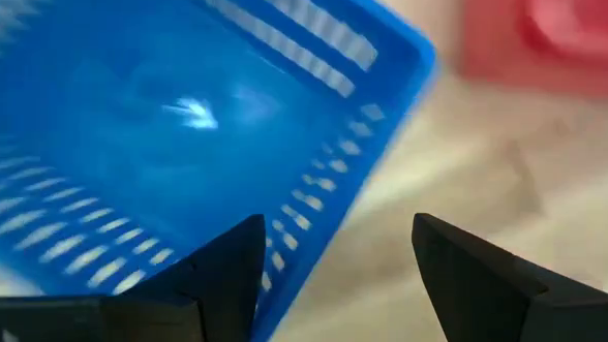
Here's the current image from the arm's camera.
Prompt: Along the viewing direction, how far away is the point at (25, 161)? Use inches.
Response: About 5.3 in.

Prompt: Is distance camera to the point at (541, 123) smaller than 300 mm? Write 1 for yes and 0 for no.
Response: 1

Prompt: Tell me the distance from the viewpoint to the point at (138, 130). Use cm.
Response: About 13.9 cm.

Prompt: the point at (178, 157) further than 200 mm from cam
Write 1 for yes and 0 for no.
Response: 0

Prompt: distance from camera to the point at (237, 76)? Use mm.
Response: About 144 mm.

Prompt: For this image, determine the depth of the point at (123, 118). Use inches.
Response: About 5.5 in.

